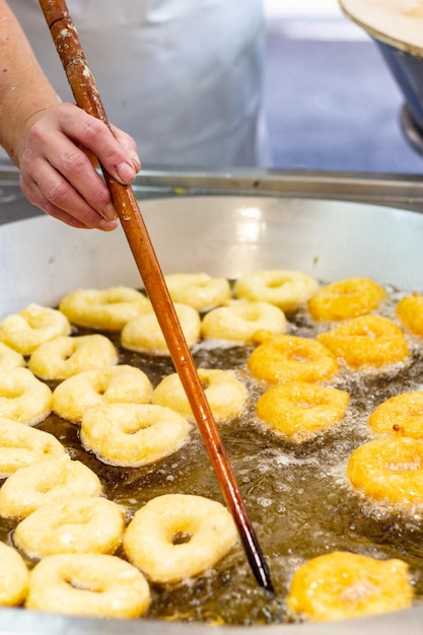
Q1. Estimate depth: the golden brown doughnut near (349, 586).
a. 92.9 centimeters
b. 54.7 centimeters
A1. a

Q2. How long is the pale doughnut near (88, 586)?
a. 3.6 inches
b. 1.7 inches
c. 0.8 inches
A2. a

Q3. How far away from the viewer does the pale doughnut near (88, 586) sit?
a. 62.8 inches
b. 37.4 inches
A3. b

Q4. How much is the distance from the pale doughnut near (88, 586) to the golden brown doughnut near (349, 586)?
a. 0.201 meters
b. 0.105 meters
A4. a

